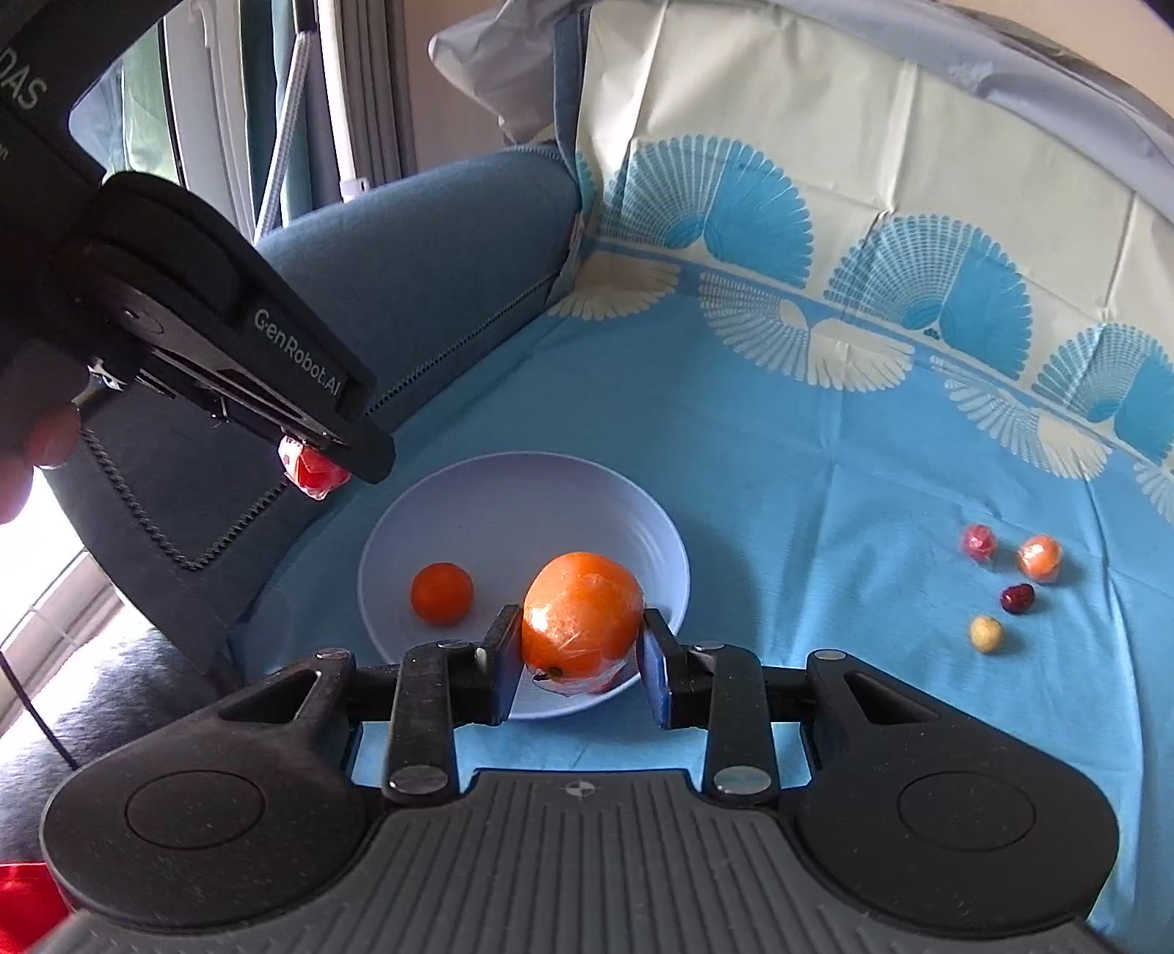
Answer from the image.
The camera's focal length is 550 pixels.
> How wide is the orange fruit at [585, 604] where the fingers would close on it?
Approx. 2.8 cm
